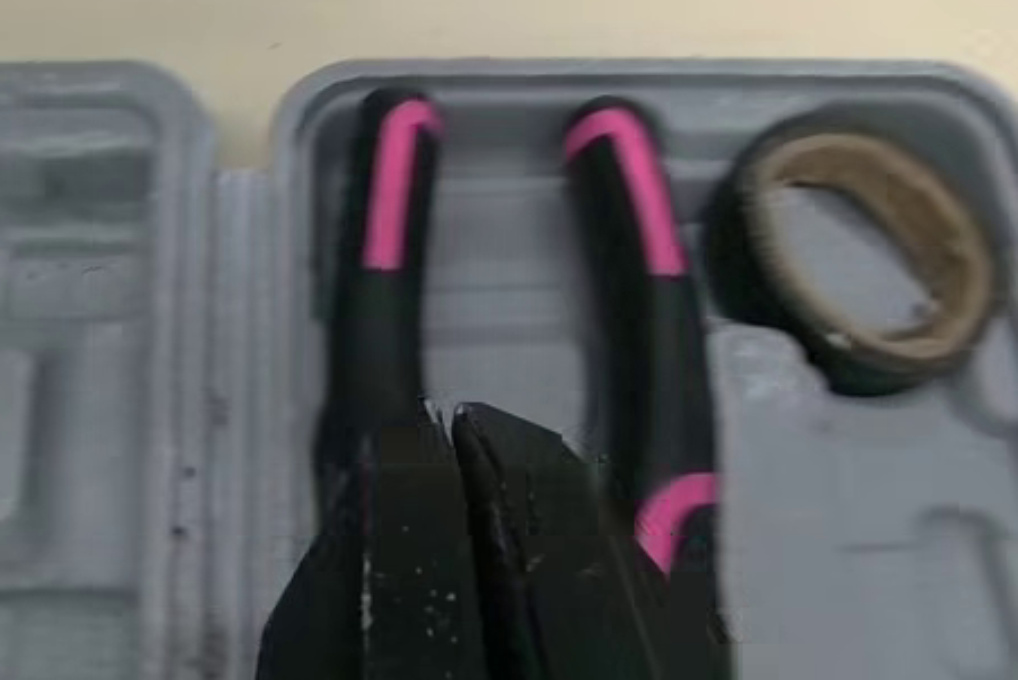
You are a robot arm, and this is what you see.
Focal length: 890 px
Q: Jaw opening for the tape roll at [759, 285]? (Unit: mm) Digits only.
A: 43
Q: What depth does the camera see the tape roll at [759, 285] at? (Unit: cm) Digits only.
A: 13.2
